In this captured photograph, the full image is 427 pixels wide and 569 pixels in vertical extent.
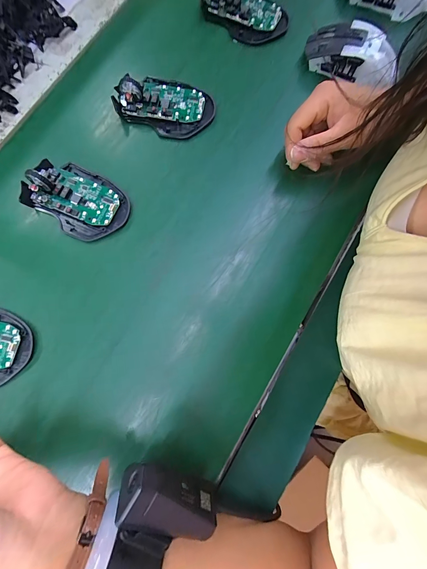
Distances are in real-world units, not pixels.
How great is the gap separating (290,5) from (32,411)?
0.568 m

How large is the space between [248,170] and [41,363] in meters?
0.304

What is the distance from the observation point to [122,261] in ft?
0.964

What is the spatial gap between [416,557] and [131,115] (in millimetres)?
425

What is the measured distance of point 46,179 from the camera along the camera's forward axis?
0.284 meters

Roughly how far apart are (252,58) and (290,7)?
0.090m

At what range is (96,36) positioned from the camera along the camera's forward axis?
1.178 ft

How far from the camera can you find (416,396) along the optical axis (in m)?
0.160

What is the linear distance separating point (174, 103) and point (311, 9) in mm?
240

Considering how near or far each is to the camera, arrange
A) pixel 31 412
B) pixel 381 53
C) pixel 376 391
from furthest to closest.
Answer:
pixel 381 53 > pixel 31 412 > pixel 376 391

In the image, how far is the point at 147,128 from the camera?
0.328m

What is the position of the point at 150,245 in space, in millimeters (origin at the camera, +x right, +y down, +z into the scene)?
(-69, -42, 300)

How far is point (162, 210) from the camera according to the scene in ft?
1.005

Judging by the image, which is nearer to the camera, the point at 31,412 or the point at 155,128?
the point at 31,412

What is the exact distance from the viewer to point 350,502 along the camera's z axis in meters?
0.159

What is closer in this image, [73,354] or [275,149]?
[73,354]

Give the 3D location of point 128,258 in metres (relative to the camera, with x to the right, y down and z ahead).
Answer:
(-0.092, -0.028, 0.295)

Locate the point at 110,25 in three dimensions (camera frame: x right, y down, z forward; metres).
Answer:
(-0.136, -0.342, 0.362)

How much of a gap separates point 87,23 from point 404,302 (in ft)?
1.626

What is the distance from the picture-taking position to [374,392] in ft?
0.623

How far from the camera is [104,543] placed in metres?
0.178

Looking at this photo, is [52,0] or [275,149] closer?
[275,149]

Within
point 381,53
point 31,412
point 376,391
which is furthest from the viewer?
point 381,53
